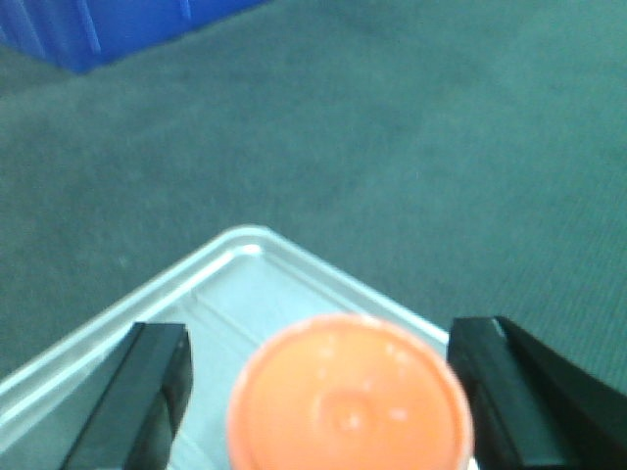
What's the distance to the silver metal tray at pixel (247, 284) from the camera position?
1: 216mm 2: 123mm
1: 216mm
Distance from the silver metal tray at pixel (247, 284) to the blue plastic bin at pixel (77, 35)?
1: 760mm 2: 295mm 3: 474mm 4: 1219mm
2: 295mm
